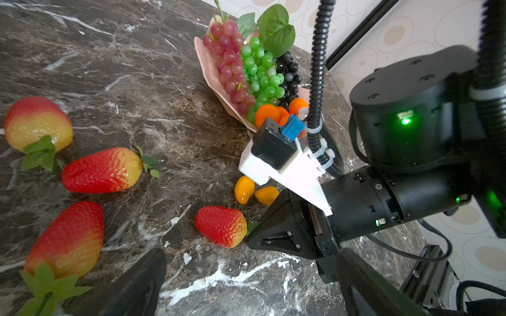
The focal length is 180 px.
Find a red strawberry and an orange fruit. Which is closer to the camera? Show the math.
Red strawberry: at (220, 223), depth: about 19.4 cm
Orange fruit: at (267, 111), depth: about 28.9 cm
Compare the depths: 19.4 < 28.9
Closer: red strawberry
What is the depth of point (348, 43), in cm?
70.8
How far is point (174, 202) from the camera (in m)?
0.21
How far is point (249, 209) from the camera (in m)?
0.25
